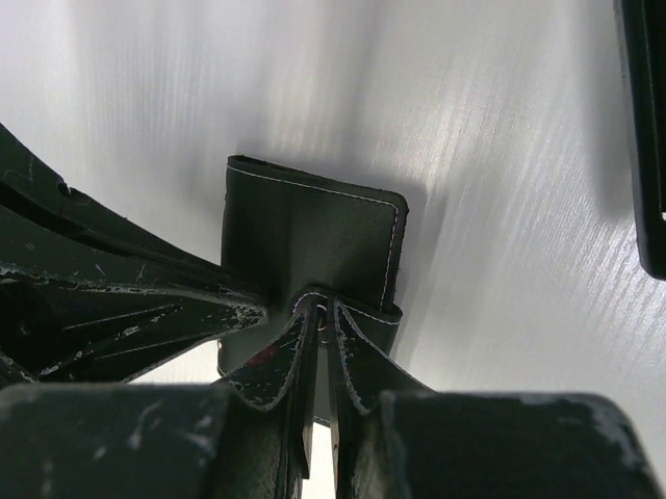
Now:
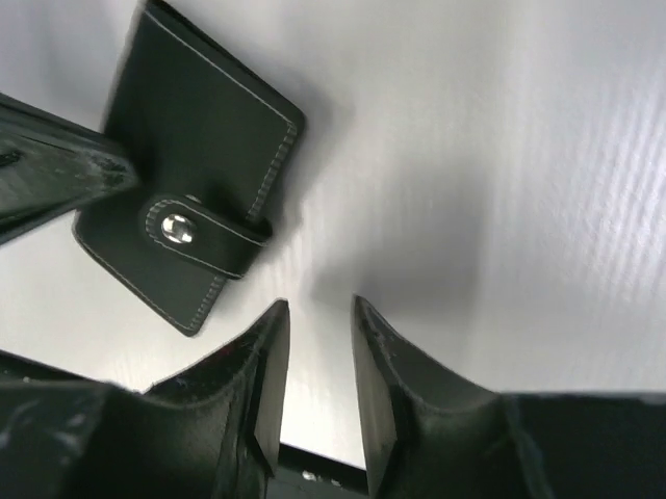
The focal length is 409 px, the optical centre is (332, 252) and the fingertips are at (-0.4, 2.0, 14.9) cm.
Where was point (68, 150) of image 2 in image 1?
[217, 303]
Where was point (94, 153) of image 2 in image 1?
[237, 304]
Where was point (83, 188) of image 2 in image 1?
[224, 327]
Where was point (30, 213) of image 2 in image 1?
[175, 344]
